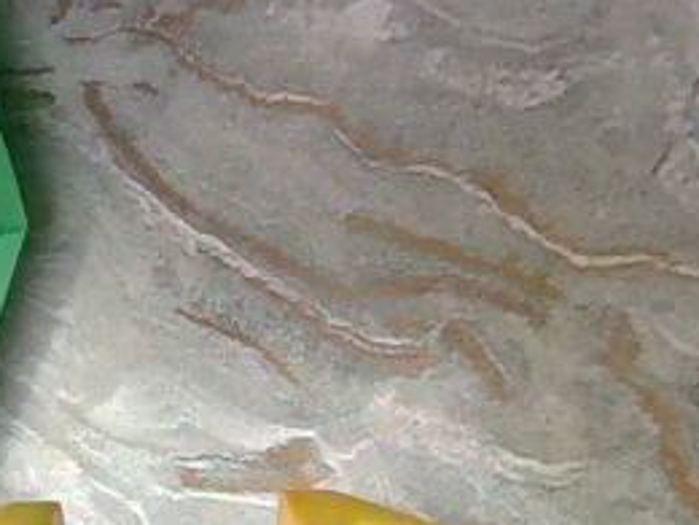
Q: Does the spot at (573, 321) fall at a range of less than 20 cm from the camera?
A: yes
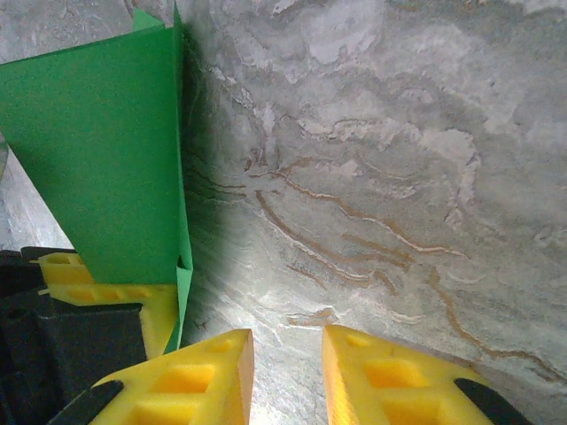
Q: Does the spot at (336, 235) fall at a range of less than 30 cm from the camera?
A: yes
